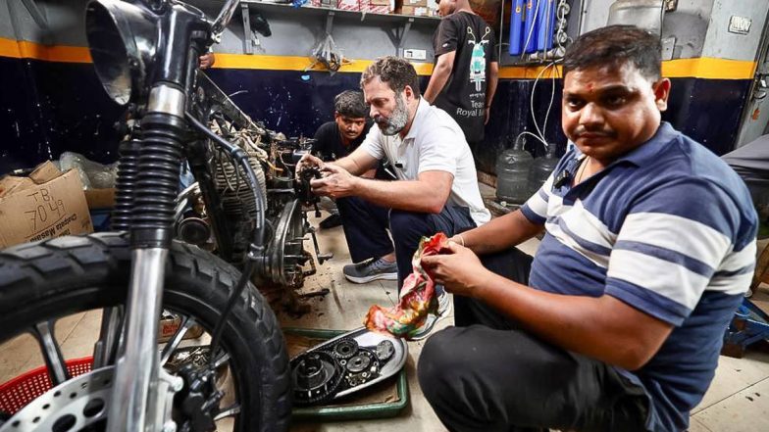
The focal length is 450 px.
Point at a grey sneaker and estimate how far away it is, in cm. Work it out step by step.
Pixel: (371, 270)
Opposite edges: (342, 272), (397, 269)
Apparent span = sqrt((397 - 342)**2 + (272 - 269)**2) = 55 px
Actual span ~ 27.0 cm
Distance = focal length * actual span / apparent span = 450 * 27.0 / 55 = 220.9 cm
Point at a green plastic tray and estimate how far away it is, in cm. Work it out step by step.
Pixel: (349, 408)
Opposite edges: (283, 331), (393, 416)
Apparent span = sqrt((393 - 283)**2 + (416 - 331)**2) = 139 px
Actual span ~ 41.8 cm
Distance = focal length * actual span / apparent span = 450 * 41.8 / 139 = 135.3 cm
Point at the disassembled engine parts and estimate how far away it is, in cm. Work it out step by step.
Pixel: (344, 365)
Opposite edges: (293, 384), (405, 344)
Apparent span = sqrt((405 - 293)**2 + (384 - 344)**2) = 119 px
Actual span ~ 39.1 cm
Distance = focal length * actual span / apparent span = 450 * 39.1 / 119 = 147.9 cm
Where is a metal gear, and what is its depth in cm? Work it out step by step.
Pixel: (315, 377)
Opposite edges: (300, 405), (329, 353)
Apparent span = sqrt((329 - 300)**2 + (405 - 353)**2) = 60 px
Actual span ~ 18.7 cm
Distance = focal length * actual span / apparent span = 450 * 18.7 / 60 = 140.2 cm
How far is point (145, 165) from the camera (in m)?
0.89
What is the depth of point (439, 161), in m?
1.68
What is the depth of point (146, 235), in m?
0.87
